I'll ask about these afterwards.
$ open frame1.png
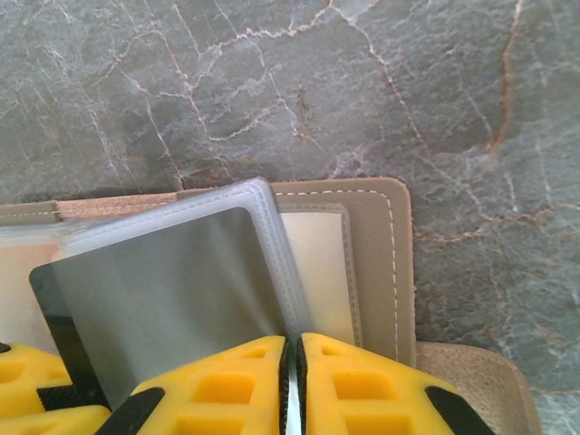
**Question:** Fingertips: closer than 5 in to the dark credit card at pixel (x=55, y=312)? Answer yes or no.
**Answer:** yes

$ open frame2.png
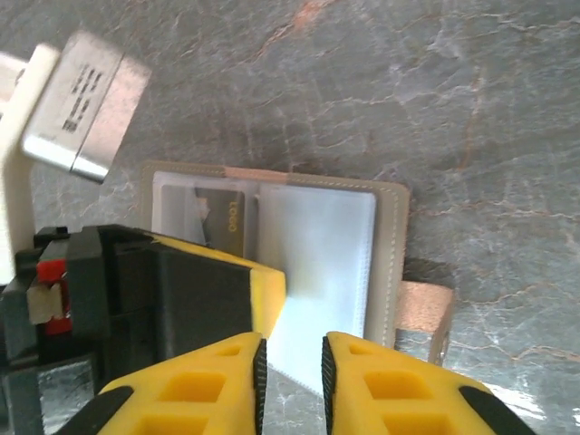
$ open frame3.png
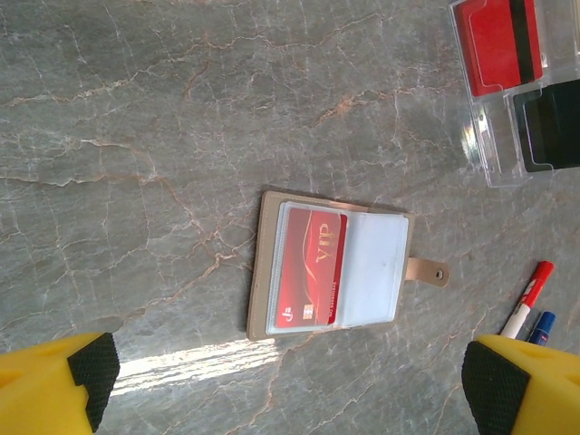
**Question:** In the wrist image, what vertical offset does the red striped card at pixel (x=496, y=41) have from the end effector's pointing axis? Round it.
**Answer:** 3 in up in the wrist view.

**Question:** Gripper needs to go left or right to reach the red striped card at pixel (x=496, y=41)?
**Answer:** Right, I think.

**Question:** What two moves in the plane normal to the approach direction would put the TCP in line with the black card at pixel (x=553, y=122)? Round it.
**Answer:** Move 10 in right and 0 in up to align with the black card at pixel (x=553, y=122).

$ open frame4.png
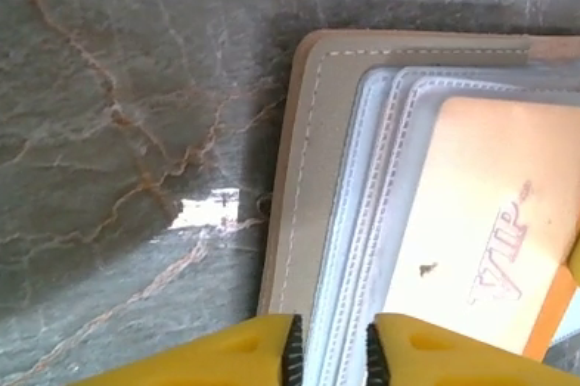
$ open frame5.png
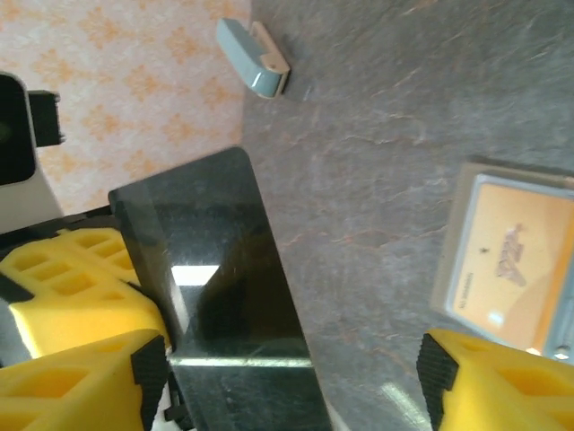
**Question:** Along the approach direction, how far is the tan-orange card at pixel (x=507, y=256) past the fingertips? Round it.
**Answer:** 4 in in the pointing direction.

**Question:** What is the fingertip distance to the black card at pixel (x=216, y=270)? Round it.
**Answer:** It measures 1 in.

